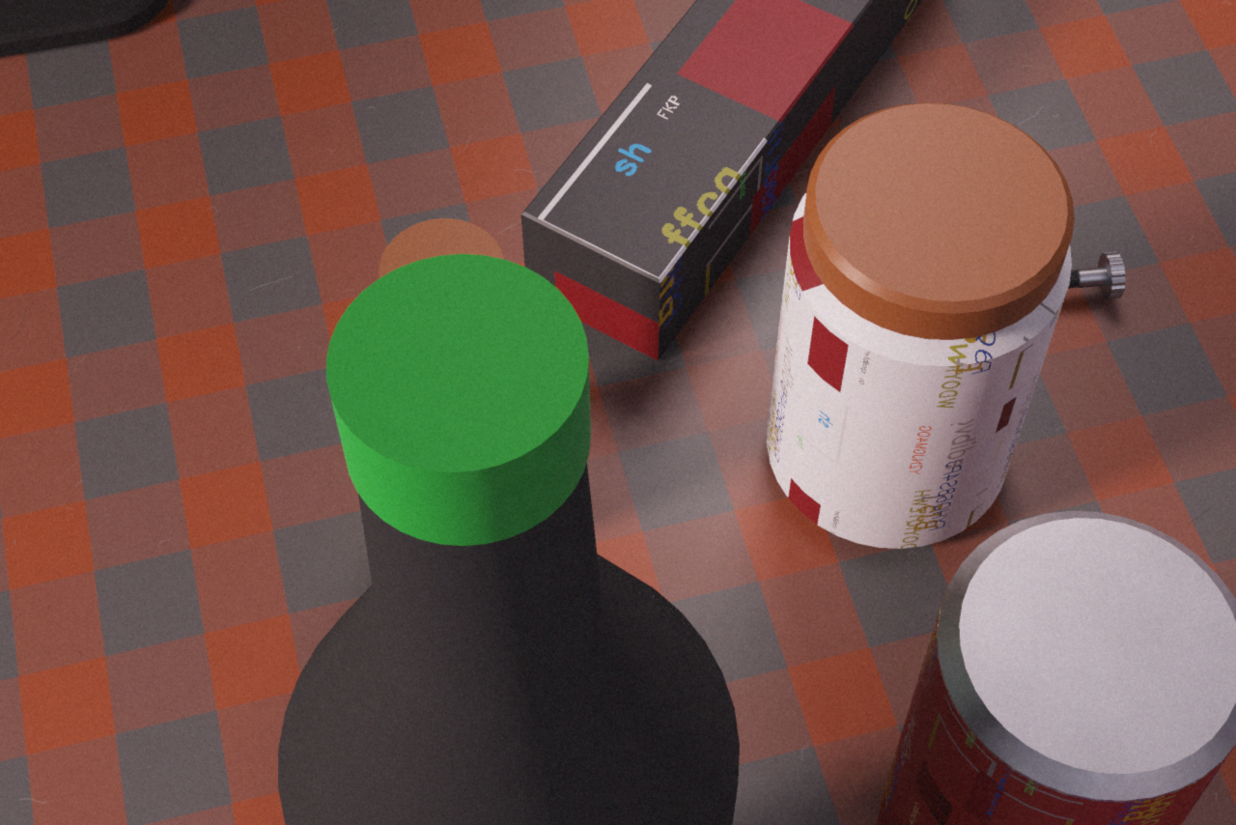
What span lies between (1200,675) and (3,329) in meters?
0.372

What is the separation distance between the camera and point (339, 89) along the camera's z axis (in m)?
0.640

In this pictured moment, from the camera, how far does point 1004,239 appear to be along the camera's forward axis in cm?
45.8

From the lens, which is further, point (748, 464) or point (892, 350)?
point (748, 464)

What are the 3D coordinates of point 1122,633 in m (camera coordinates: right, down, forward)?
(0.104, 0.046, 0.399)

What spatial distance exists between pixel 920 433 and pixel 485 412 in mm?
287

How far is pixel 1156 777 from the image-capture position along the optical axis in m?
0.384

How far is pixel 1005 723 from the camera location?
15.30 inches

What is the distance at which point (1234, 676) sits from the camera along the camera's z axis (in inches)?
15.50

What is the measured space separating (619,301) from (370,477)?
35.0 centimetres

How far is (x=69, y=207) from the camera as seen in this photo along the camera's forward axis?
2.015ft

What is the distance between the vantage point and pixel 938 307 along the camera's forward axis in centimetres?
44.9

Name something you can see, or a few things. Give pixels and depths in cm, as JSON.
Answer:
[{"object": "bolt", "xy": [1102, 276], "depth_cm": 58.7}]

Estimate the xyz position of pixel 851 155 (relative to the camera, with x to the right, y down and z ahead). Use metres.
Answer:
(0.057, -0.063, 0.472)

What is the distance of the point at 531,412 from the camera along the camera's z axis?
0.711ft

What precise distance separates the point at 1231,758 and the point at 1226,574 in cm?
5.6

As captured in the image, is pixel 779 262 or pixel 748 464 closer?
pixel 748 464

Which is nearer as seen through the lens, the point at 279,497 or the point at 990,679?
the point at 990,679
